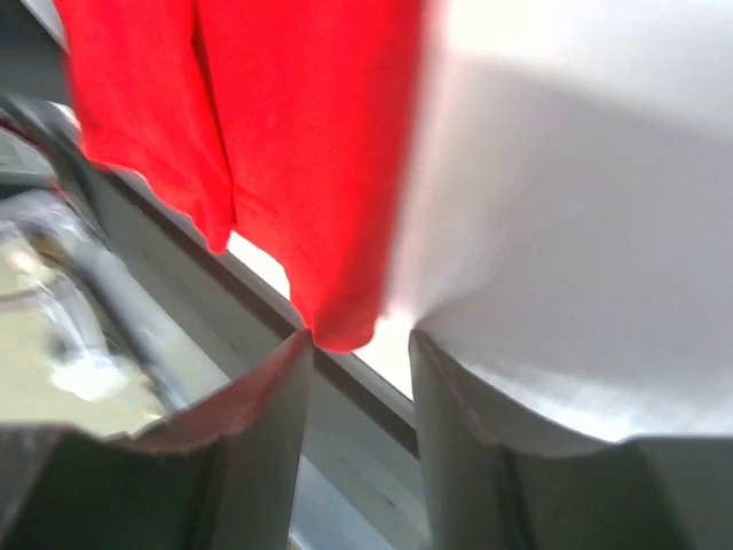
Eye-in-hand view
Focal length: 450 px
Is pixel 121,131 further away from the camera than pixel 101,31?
Yes.

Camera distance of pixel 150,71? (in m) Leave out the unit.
0.166

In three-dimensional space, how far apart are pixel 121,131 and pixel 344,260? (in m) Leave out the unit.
0.140

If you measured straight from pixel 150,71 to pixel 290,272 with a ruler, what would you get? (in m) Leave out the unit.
0.093

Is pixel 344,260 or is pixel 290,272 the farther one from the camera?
pixel 290,272

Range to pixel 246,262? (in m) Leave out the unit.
0.227

